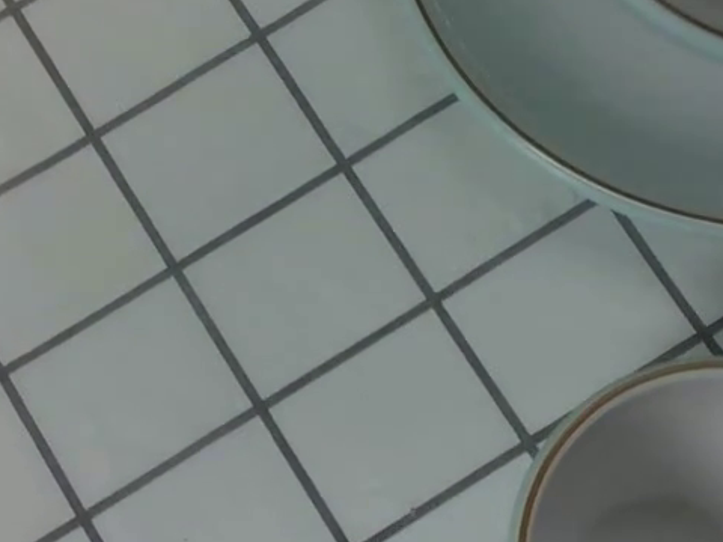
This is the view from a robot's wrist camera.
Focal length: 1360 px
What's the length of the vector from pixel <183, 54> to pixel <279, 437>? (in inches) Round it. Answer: 4
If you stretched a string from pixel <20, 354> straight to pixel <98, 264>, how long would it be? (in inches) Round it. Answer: 1
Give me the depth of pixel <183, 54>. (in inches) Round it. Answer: 13
